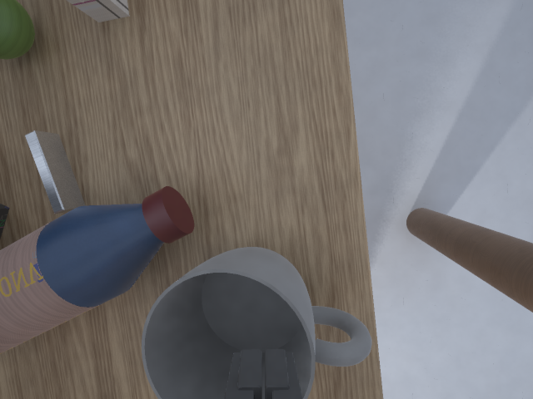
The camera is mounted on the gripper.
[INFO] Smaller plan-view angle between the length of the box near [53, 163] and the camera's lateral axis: 70°
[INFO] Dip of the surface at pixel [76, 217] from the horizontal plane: 57°
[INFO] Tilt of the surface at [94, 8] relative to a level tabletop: 90°
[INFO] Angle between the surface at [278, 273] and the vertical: 2°
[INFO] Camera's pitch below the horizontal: 80°
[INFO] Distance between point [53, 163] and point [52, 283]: 8.3 cm
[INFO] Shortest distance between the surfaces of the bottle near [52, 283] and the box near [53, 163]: 0.6 cm
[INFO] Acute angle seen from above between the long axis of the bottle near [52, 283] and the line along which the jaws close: 27°
